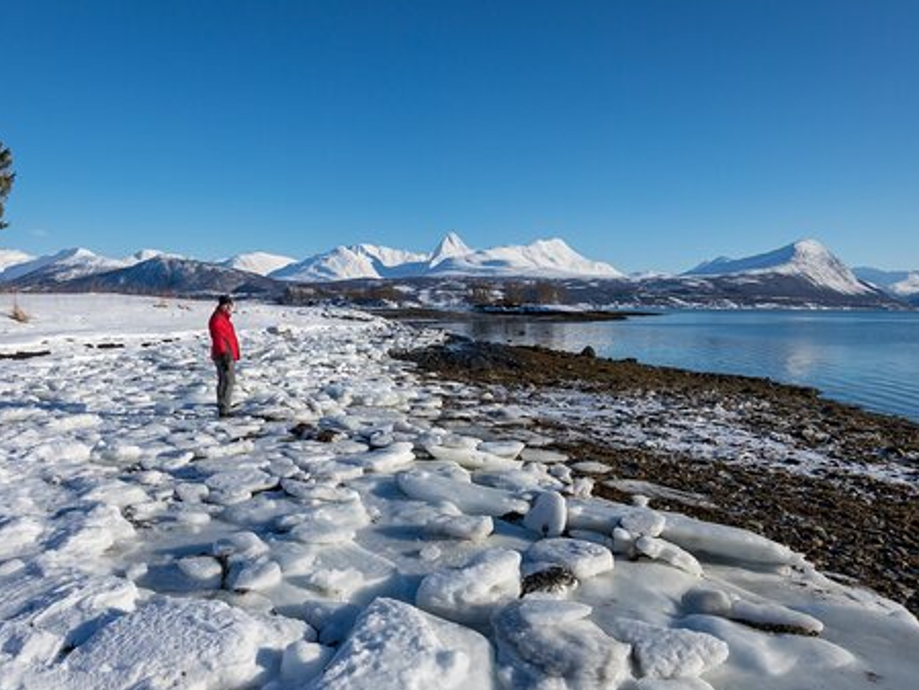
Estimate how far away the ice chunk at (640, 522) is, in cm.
493.4
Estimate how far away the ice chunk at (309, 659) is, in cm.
313.2
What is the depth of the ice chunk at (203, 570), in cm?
413.7
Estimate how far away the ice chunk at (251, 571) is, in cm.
406.2
